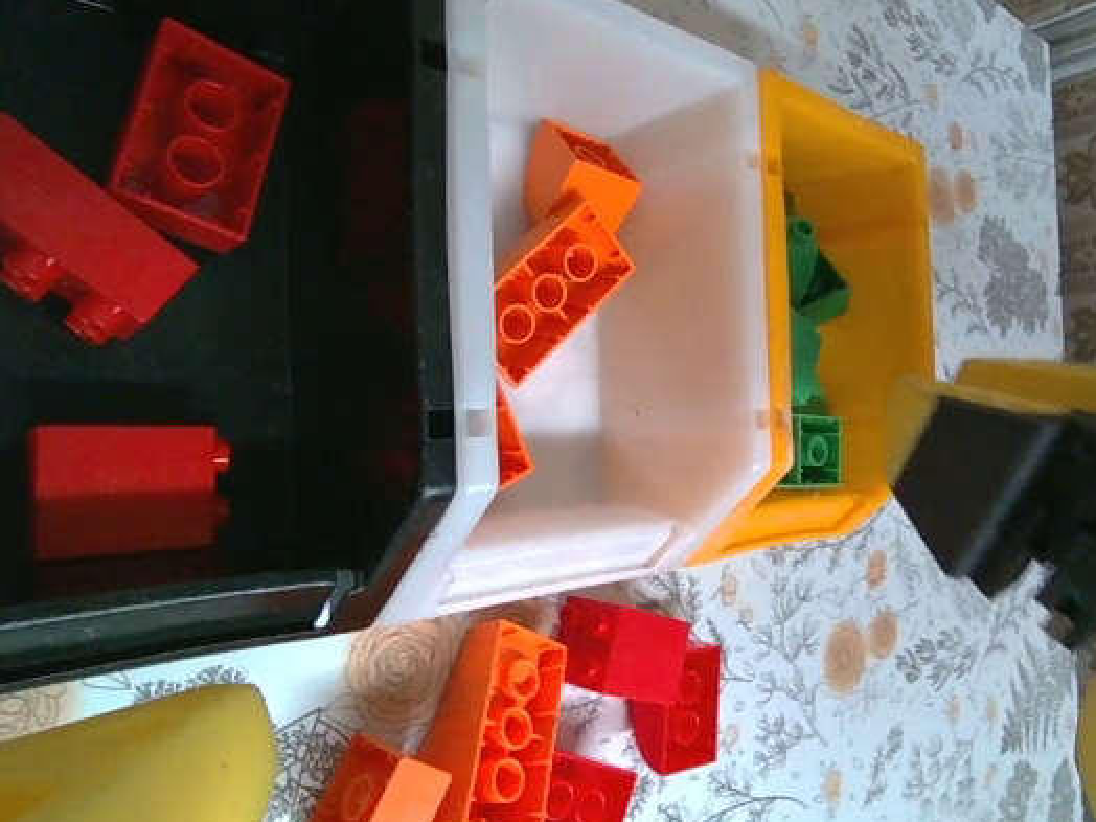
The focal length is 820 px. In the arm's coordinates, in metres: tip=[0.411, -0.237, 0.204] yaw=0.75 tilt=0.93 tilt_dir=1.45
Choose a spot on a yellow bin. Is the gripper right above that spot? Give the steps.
Yellow bin: pixel (854, 176)
Where the gripper would land: (248, 607)
Gap right in the image ≈ 0.249 m
Gap up in the image ≈ 0.168 m
Image right, in the arm's axes = (cos(yaw), sin(yaw)) = (cos(0.75), sin(0.75)) = (0.732, 0.682)
Image up, in the arm's axes = (-sin(yaw), cos(yaw)) = (-0.682, 0.732)
Move = gap right × image right + gap up × image up = 0.249 × (0.732, 0.682) + 0.168 × (-0.682, 0.732) = (0.068, 0.293) m
Goal = tip + move = (0.411, -0.237) + (0.068, 0.293) = (0.479, 0.056) m
Length of the move = √(0.068² + 0.293²) = 0.301 m
Lined up (within 0.02 m)? 0.301 ≥ 0.02, so no
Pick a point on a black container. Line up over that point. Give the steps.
Black container: pixel (302, 344)
Where the gripper would land: (248, 607)
Gap right in the image ≈ 0.022 m
Gap up in the image ≈ 0.071 m
Image right, in the arm's axes = (cos(yaw), sin(yaw)) = (cos(0.75), sin(0.75)) = (0.732, 0.682)
Image up, in the arm's axes = (-sin(yaw), cos(yaw)) = (-0.682, 0.732)
Move = gap right × image right + gap up × image up = 0.022 × (0.732, 0.682) + 0.071 × (-0.682, 0.732) = (-0.032, 0.067) m
Goal = tip + move = (0.411, -0.237) + (-0.032, 0.067) = (0.379, -0.170) m
Length of the move = √((-0.032)² + 0.067²) = 0.074 m
Lined up before moving (within 0.02 m)? 0.074 ≥ 0.02, so no
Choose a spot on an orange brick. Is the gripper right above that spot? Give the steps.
Orange brick: pixel (371, 818)
Where the gripper would land: (248, 607)
Gap right in the image ≈ 0.039 m
Gap up in the image ≈ -0.064 m
Image right, in the arm's axes = (cos(yaw), sin(yaw)) = (cos(0.75), sin(0.75)) = (0.732, 0.682)
Image up, in the arm's axes = (-sin(yaw), cos(yaw)) = (-0.682, 0.732)
Move = gap right × image right + gap up × image up = 0.039 × (0.732, 0.682) + (-0.064) × (-0.682, 0.732) = (0.072, -0.020) m
Goal = tip + move = (0.411, -0.237) + (0.072, -0.020) = (0.483, -0.257) m
Length of the move = √(0.072² + (-0.020)²) = 0.075 m
Lined up (within 0.02 m)? 0.075 ≥ 0.02, so no
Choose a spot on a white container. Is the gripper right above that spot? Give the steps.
White container: pixel (645, 415)
Where the gripper would land: (248, 607)
Gap right in the image ≈ 0.145 m
Gap up in the image ≈ 0.055 m
Image right, in the arm's axes = (cos(yaw), sin(yaw)) = (cos(0.75), sin(0.75)) = (0.732, 0.682)
Image up, in the arm's axes = (-sin(yaw), cos(yaw)) = (-0.682, 0.732)
Move = gap right × image right + gap up × image up = 0.145 × (0.732, 0.682) + 0.055 × (-0.682, 0.732) = (0.069, 0.139) m
Goal = tip + move = (0.411, -0.237) + (0.069, 0.139) = (0.480, -0.098) m
Length of the move = √(0.069² + 0.139²) = 0.155 m
Lined up (within 0.02 m)? 0.155 ≥ 0.02, so no
